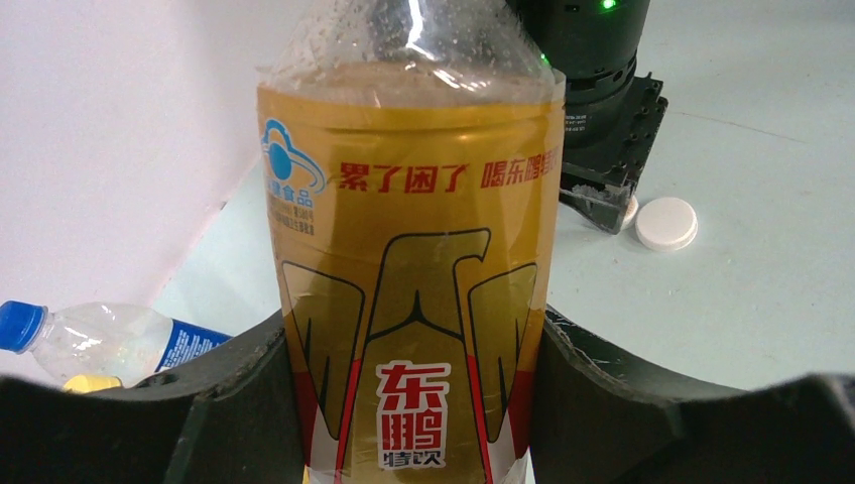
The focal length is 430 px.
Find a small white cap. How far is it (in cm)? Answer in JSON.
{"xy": [666, 221], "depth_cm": 30.6}
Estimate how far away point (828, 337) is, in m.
0.245
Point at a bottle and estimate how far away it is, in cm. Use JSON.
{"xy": [96, 338], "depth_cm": 30.0}
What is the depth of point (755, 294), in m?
0.270
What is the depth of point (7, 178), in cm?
50.8
